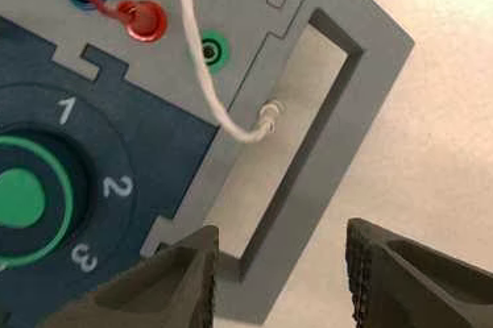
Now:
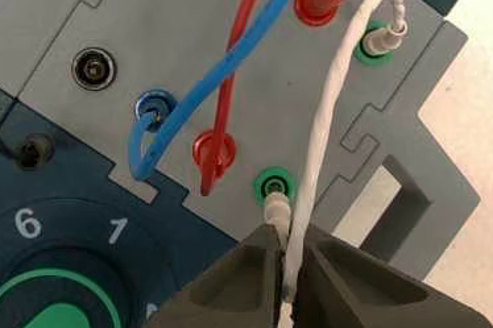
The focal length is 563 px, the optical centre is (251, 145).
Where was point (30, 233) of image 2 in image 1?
out of view
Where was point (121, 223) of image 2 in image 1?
[70, 102]
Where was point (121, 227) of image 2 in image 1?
[70, 106]
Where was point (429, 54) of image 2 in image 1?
out of view
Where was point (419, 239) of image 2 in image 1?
[359, 88]
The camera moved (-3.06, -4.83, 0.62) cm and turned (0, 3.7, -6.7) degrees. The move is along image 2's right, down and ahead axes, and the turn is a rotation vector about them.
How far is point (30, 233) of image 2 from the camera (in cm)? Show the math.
Same point in image 1: out of view, so can't triangulate
Depth by eye ≈ 18.1 cm
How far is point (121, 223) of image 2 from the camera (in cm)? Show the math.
Same point in image 1: (70, 102)
Lens distortion: small
Without the rotation = (70, 102) rotated by (0, -3.7, 6.7) degrees = (36, 78)
Shift in y = 78 - 223 = -145 px
Pixels from centre = 78 - 145 = -67 px
Depth = (focal length · move down - pixels from centre · move ahead) / shift = (563 · (-4.83) - (-67) · 0.62) / (-145) = (-2719.29 - (-41.54)) / (-145) = -2677.75 / (-145) = 18.5 cm
